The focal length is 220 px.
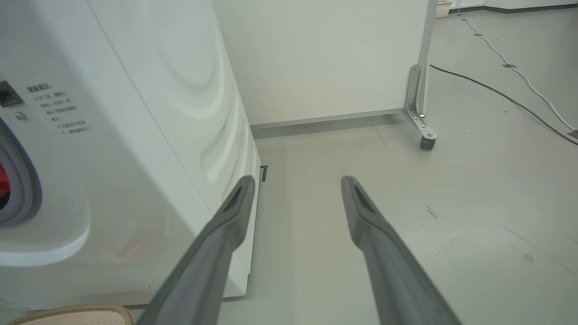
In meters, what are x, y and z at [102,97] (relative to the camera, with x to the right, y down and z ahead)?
(-0.136, -0.047, 0.161)

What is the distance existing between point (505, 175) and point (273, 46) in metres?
0.710

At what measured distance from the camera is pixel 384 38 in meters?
0.616

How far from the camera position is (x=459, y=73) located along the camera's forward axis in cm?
106.9

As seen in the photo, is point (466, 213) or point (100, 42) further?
point (466, 213)

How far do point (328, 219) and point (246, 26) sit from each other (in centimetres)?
54.9

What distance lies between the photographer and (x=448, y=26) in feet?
5.708

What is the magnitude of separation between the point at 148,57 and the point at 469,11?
2.935m

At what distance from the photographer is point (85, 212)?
24.4 centimetres

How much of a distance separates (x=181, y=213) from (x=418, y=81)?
0.763 metres

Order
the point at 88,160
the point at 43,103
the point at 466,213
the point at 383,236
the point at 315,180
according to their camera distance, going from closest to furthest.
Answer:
the point at 383,236 → the point at 43,103 → the point at 88,160 → the point at 466,213 → the point at 315,180

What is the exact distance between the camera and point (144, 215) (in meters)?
0.240

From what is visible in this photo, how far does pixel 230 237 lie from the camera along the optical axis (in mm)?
77

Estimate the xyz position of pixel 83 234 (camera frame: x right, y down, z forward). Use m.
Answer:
(-0.254, 0.090, 0.269)

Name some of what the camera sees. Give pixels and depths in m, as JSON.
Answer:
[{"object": "caster", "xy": [426, 142], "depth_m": 0.660}, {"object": "white partition", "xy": [325, 54], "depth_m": 0.644}]

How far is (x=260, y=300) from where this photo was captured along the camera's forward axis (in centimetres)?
42.2

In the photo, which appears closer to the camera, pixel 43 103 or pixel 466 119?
pixel 43 103

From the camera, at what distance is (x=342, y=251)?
472 mm
